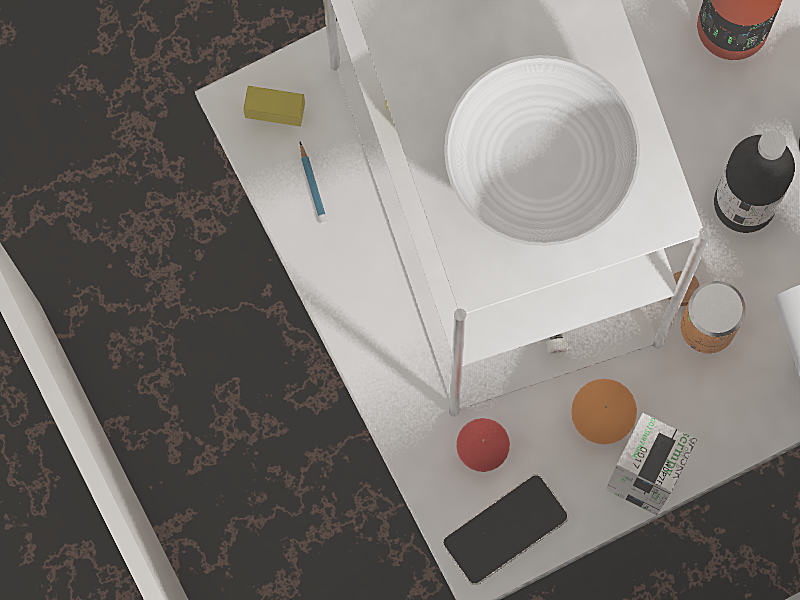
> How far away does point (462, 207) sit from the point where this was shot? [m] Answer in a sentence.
The estimated depth of point (462, 207) from the camera is 3.12 metres.
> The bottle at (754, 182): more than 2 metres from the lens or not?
Yes
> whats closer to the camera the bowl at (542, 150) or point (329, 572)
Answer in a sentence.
Between point (329, 572) and the bowl at (542, 150), the nearer to the camera turns out to be the bowl at (542, 150).
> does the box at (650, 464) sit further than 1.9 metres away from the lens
Yes
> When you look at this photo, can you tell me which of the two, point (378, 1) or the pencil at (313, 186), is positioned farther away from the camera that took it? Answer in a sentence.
Depth comparison of point (378, 1) and the pencil at (313, 186): the farther is the pencil at (313, 186).
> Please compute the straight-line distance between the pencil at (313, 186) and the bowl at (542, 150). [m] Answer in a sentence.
The pencil at (313, 186) and the bowl at (542, 150) sit about 0.69 metres from each other.
